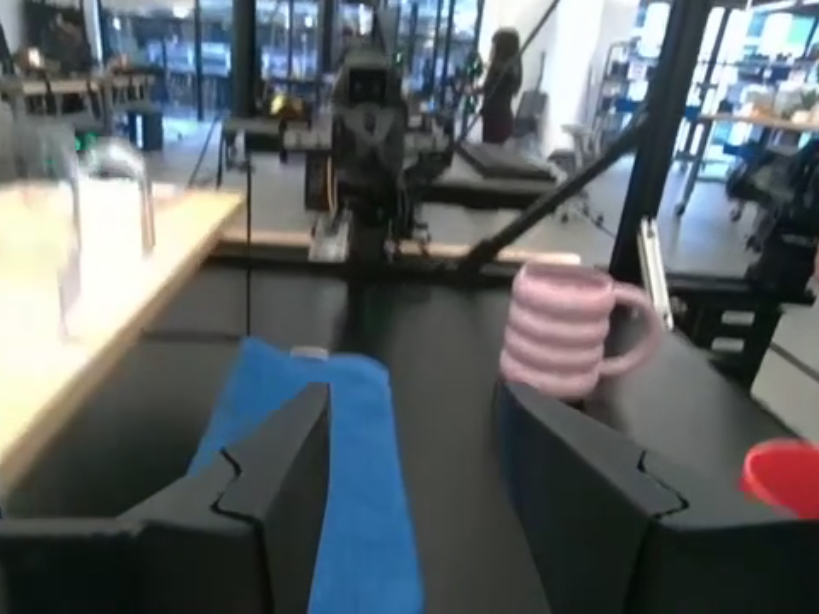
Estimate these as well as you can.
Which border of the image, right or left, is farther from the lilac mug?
left
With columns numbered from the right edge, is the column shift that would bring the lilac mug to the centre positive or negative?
positive
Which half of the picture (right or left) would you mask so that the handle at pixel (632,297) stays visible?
left
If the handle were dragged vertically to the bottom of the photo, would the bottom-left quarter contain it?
no
